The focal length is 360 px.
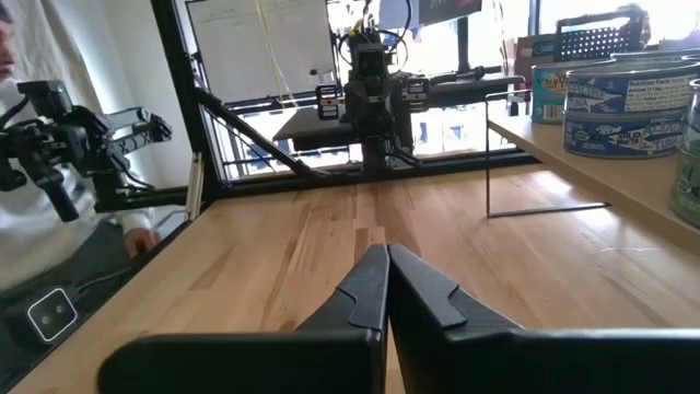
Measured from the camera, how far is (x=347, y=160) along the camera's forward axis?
2.761 feet

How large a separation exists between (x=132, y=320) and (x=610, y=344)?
48.0 centimetres

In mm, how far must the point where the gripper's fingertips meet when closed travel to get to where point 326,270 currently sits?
352

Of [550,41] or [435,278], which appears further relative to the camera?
[550,41]

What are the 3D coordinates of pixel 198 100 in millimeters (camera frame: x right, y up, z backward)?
(-329, 204, -730)

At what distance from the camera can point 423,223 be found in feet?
1.79

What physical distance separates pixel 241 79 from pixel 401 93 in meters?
3.22

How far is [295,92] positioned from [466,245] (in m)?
3.26

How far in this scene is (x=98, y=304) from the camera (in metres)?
0.44

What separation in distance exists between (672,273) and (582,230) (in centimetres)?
11.1

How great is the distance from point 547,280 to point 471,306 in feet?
1.20

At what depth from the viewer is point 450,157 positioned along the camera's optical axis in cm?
78.4

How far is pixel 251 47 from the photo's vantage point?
10.883ft

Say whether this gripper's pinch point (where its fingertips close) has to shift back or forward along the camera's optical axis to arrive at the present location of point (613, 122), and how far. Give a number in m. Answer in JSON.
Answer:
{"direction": "forward", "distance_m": 0.160}

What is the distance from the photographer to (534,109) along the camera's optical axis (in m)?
0.44

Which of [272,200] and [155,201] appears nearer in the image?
[272,200]

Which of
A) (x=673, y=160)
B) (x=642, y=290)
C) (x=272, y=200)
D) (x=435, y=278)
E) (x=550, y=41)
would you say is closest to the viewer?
(x=435, y=278)

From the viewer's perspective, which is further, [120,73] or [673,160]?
[120,73]

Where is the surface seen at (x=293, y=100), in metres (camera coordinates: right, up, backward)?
(-0.625, 0.962, -3.462)

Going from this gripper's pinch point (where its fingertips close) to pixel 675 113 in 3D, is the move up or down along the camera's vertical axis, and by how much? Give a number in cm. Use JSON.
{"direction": "up", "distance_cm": 8.1}

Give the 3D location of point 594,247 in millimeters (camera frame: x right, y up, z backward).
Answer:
(284, -59, -422)

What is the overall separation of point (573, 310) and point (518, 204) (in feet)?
0.85

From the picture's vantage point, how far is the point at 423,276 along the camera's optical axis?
0.266 ft

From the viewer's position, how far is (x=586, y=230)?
46.2 cm

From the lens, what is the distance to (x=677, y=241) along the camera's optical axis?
181 mm

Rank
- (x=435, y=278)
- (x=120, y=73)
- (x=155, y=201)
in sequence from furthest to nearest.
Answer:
(x=120, y=73)
(x=155, y=201)
(x=435, y=278)

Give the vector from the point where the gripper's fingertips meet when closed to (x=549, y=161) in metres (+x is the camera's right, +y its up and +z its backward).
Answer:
(0.164, 0.053, -0.213)
